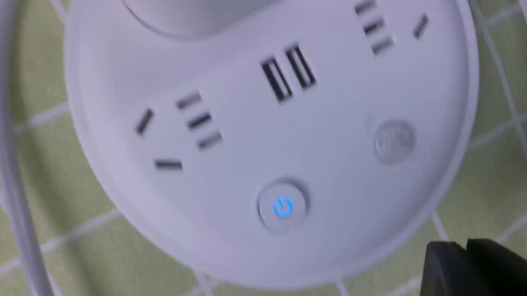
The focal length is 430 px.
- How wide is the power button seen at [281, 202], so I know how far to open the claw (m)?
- 0.015 metres
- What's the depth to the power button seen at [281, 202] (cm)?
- 13.6 centimetres
